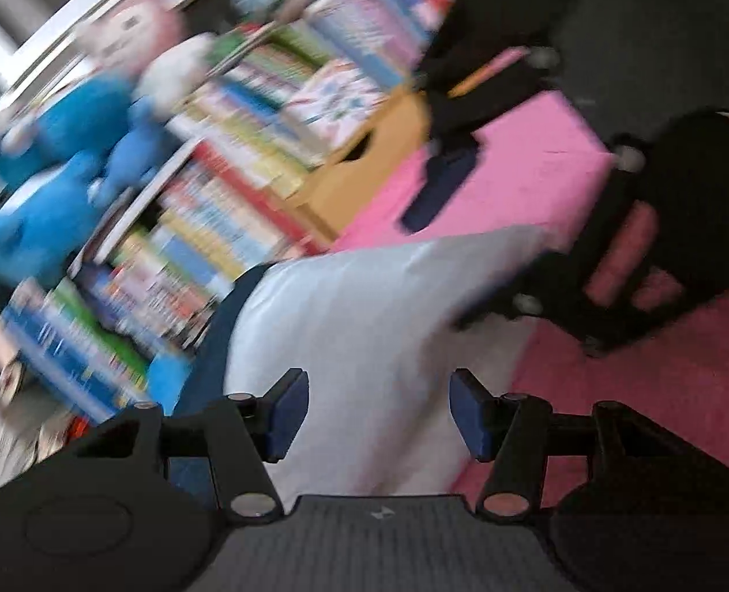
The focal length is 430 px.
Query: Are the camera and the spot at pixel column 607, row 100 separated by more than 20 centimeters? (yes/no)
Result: No.
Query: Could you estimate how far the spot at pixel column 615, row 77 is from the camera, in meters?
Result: It's roughly 0.082 meters from the lens.
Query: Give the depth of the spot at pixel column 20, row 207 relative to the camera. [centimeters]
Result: 39.0 centimeters, roughly.
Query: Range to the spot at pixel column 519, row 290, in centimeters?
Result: It's 13.0 centimeters away.
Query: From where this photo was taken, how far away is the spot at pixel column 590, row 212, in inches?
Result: Close to 4.0 inches.
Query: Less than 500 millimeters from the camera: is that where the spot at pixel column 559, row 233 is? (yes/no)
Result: Yes.
